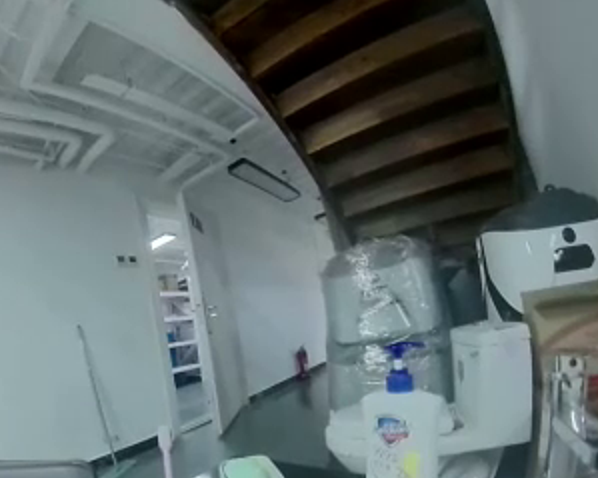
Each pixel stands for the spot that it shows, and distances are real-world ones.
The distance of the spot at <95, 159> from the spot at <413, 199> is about 227 cm.
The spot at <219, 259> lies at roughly 294 cm from the camera.
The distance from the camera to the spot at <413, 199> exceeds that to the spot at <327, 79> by 59 cm.
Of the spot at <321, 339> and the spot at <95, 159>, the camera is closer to the spot at <95, 159>.
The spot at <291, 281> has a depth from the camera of 427 cm.
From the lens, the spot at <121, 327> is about 182 cm away.
